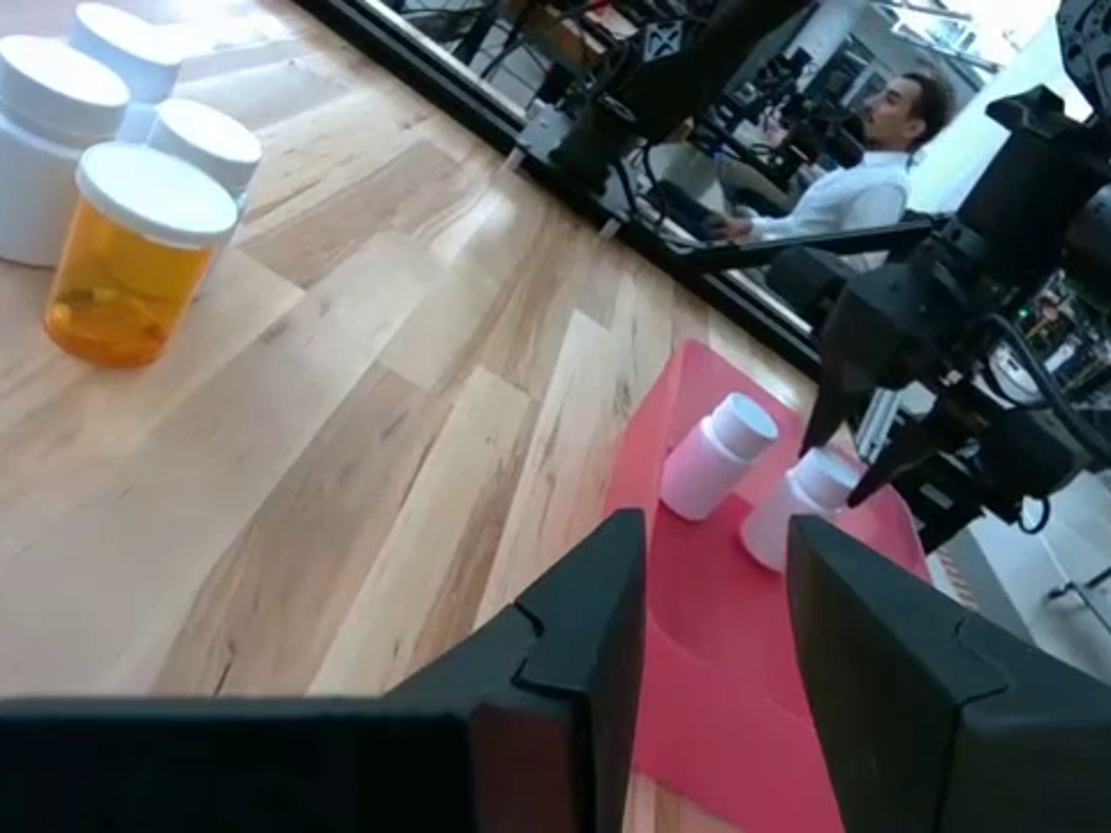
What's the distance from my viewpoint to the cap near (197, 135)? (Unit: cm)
28 cm
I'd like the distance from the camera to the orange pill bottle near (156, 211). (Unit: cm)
24 cm
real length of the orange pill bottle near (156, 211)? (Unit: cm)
8 cm
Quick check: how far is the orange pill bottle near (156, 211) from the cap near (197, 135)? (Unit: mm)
57 mm
